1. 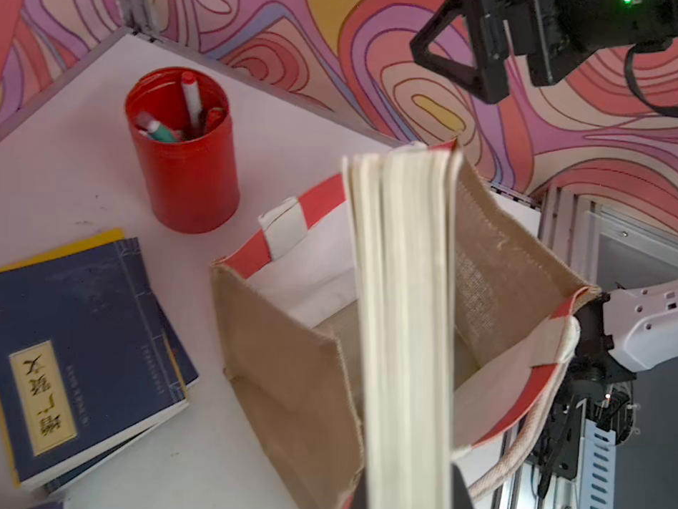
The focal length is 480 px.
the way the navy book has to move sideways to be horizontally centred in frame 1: right.
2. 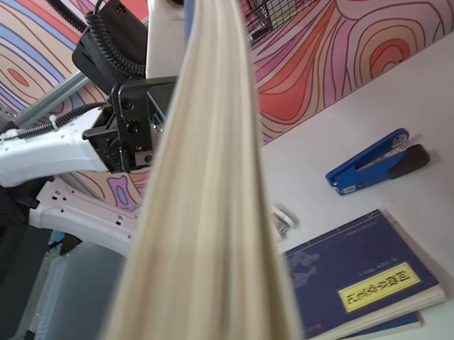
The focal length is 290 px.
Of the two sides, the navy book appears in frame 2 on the right.
